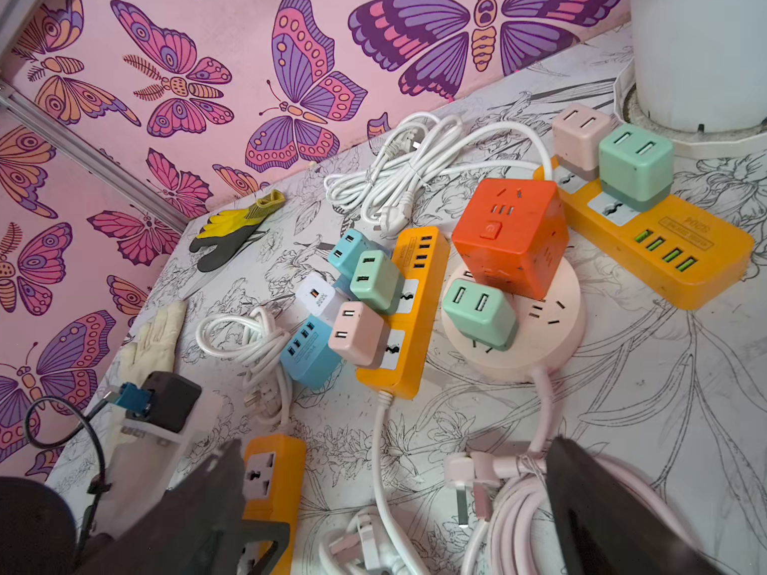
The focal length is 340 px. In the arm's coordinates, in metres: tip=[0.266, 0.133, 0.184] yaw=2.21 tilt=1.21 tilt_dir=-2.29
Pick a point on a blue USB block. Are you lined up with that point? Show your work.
Blue USB block: at (310, 356)
Going straight down, the gripper lands at: (529, 521)
Gap right in the picture ~ -0.181 m
Gap up in the picture ~ 0.134 m
Picture right, in the arm's axes = (cos(yaw), sin(yaw)) = (cos(2.21), sin(2.21)) = (-0.597, 0.803)
Picture up, in the arm's axes = (-sin(yaw), cos(yaw)) = (-0.803, -0.597)
Move = gap right * picture right + gap up * picture up = -0.181 * (-0.597, 0.803) + 0.134 * (-0.803, -0.597) = (0.000, -0.225) m
Target = tip + move = (0.266, 0.133) + (0.000, -0.225) = (0.266, -0.092) m
Distance to move = sqrt(0.000**2 + (-0.225)**2) = 0.225 m
Lined up (within 0.02 m)? 0.225 >= 0.02, so no
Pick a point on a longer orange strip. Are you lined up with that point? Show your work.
Longer orange strip: at (412, 359)
Going straight down, the gripper lands at: (529, 521)
Gap right in the picture ~ -0.070 m
Gap up in the picture ~ 0.110 m
Picture right, in the arm's axes = (cos(yaw), sin(yaw)) = (cos(2.21), sin(2.21)) = (-0.597, 0.803)
Picture up, in the arm's axes = (-sin(yaw), cos(yaw)) = (-0.803, -0.597)
Move = gap right * picture right + gap up * picture up = -0.070 * (-0.597, 0.803) + 0.110 * (-0.803, -0.597) = (-0.047, -0.122) m
Target = tip + move = (0.266, 0.133) + (-0.047, -0.122) = (0.219, 0.011) m
Distance to move = sqrt((-0.047)**2 + (-0.122)**2) = 0.131 m
Lined up (within 0.02 m)? 0.131 >= 0.02, so no
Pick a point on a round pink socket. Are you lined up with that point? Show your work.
Round pink socket: at (547, 333)
Going straight down, the gripper lands at: (529, 521)
Gap right in the picture ~ 0.041 m
Gap up in the picture ~ 0.099 m
Picture right, in the arm's axes = (cos(yaw), sin(yaw)) = (cos(2.21), sin(2.21)) = (-0.597, 0.803)
Picture up, in the arm's axes = (-sin(yaw), cos(yaw)) = (-0.803, -0.597)
Move = gap right * picture right + gap up * picture up = 0.041 * (-0.597, 0.803) + 0.099 * (-0.803, -0.597) = (-0.104, -0.026) m
Target = tip + move = (0.266, 0.133) + (-0.104, -0.026) = (0.162, 0.107) m
Distance to move = sqrt((-0.104)**2 + (-0.026)**2) = 0.107 m
Lined up (within 0.02 m)? 0.107 >= 0.02, so no
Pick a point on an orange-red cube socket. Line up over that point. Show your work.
Orange-red cube socket: at (510, 239)
Going straight down, the gripper lands at: (529, 521)
Gap right in the picture ~ 0.038 m (as if seen from straight overhead; perspective puts the point's pixel left of the landing spot)
Gap up in the picture ~ 0.137 m
Picture right, in the arm's axes = (cos(yaw), sin(yaw)) = (cos(2.21), sin(2.21)) = (-0.597, 0.803)
Picture up, in the arm's axes = (-sin(yaw), cos(yaw)) = (-0.803, -0.597)
Move = gap right * picture right + gap up * picture up = 0.038 * (-0.597, 0.803) + 0.137 * (-0.803, -0.597) = (-0.133, -0.051) m
Target = tip + move = (0.266, 0.133) + (-0.133, -0.051) = (0.133, 0.082) m
Distance to move = sqrt((-0.133)**2 + (-0.051)**2) = 0.142 m
Lined up before moving (within 0.02 m)? 0.142 >= 0.02, so no
